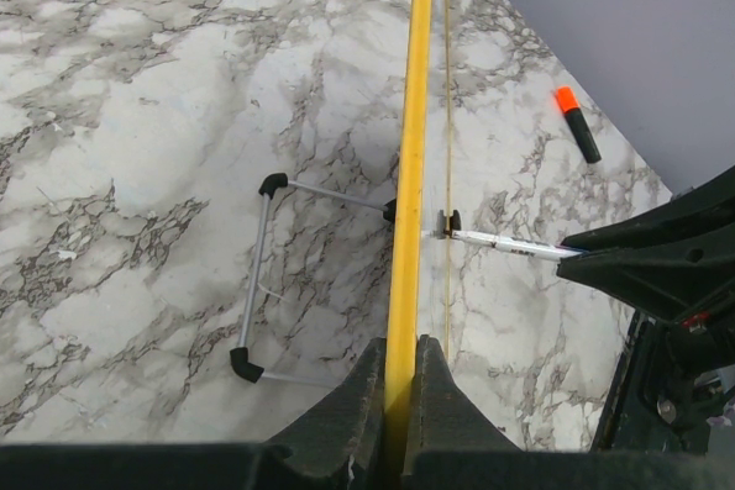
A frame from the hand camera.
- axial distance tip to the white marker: 0.154 m
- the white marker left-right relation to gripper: Right
